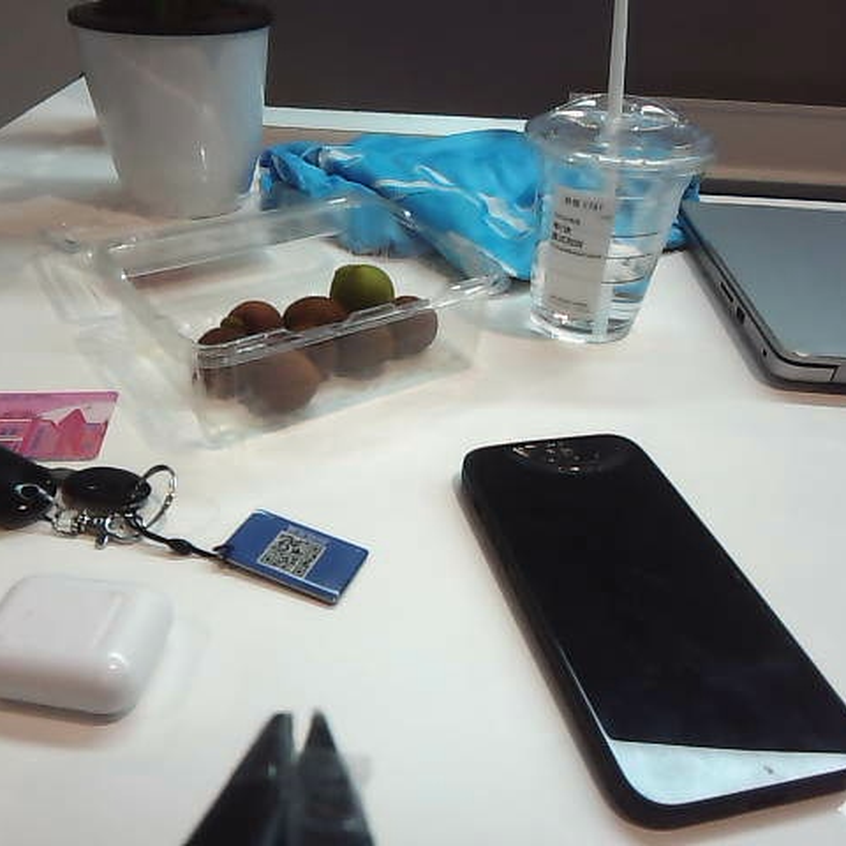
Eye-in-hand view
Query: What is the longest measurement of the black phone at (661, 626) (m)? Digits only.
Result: 0.163
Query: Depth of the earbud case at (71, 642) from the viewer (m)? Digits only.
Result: 0.240
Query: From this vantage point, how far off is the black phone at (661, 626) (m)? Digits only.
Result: 0.267
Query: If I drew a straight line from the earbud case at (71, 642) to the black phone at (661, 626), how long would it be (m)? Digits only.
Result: 0.188
